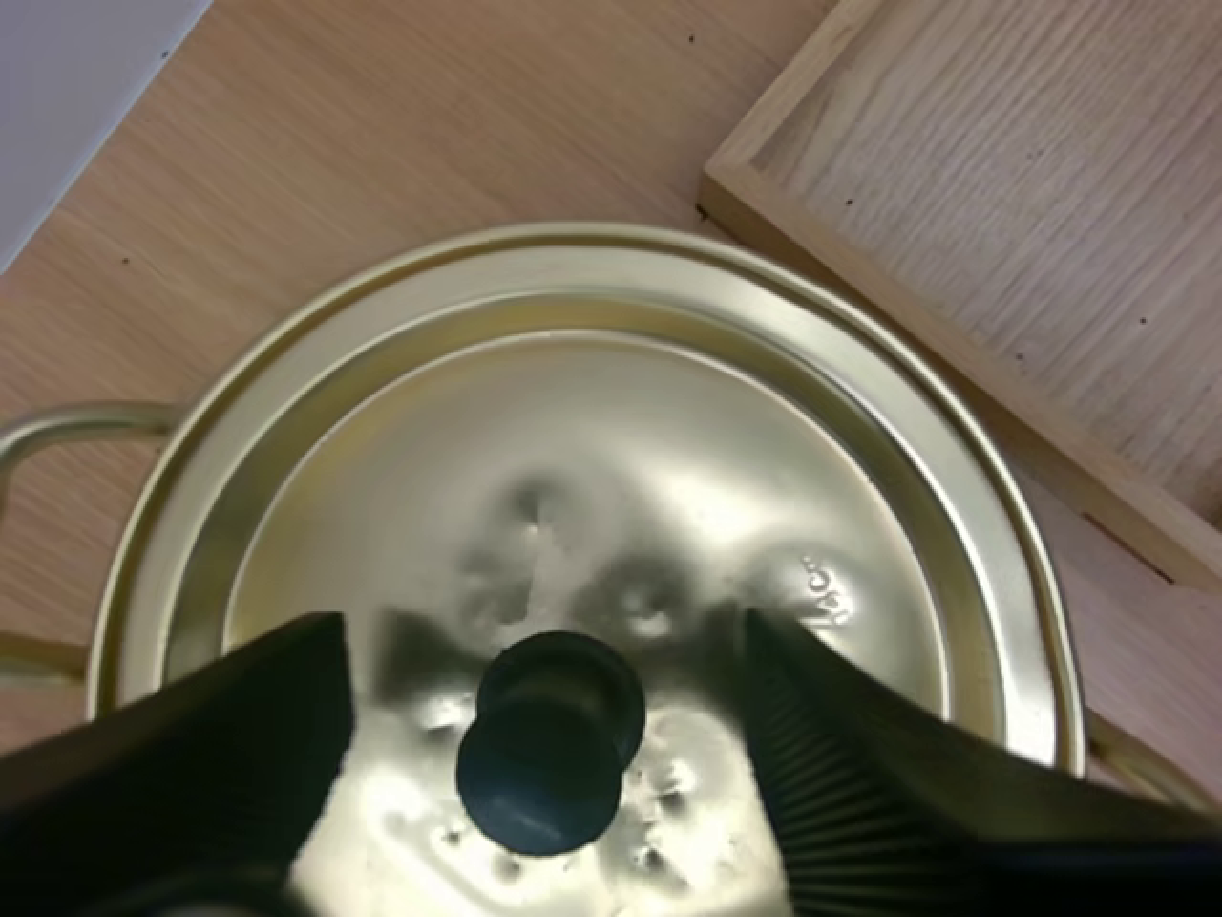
Report the longest visible dimension of the black knob. [cm]
3.4 cm.

Distance from the black knob located at 548,746 to the lid located at 617,434, in cm?
5.4 cm.

Tell me if the black knob is wider than 5 cm.
No.

Distance of the lid from the lens, in cm?
13.2 cm.

How far is the black knob from where the picture was taken, in cm?
10.0 cm.

